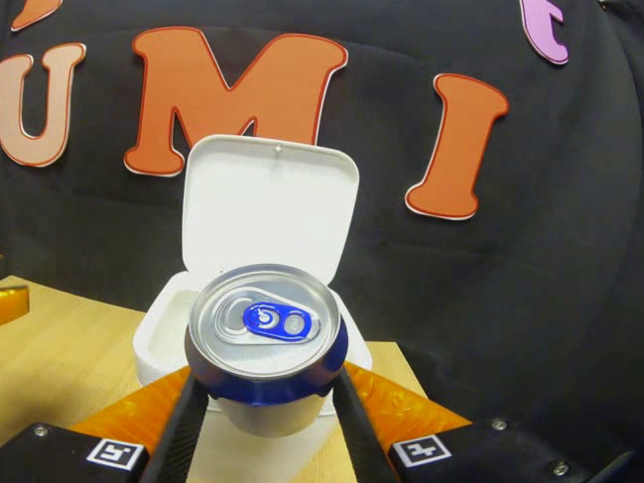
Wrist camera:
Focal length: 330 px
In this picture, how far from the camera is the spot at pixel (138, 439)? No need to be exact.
70 mm
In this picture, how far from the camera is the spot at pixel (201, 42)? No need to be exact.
377 mm
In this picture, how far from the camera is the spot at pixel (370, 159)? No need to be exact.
503 mm
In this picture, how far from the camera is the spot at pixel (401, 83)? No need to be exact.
441 mm
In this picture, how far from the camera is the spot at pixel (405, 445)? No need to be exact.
72 mm
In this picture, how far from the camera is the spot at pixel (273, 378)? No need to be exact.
93 mm
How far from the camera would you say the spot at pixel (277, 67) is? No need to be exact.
413 mm
